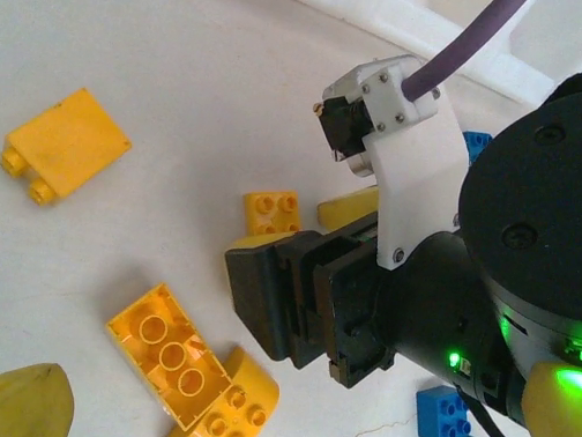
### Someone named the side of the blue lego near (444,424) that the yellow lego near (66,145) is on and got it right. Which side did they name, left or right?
Left.

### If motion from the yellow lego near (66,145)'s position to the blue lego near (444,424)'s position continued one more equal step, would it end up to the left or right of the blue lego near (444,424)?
Right.

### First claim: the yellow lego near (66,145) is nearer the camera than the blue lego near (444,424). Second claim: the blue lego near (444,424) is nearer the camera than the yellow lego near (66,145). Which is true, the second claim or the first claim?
The first claim.

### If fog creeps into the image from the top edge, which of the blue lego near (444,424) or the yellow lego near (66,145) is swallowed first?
The yellow lego.

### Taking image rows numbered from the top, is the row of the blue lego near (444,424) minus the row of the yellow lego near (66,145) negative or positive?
Positive.

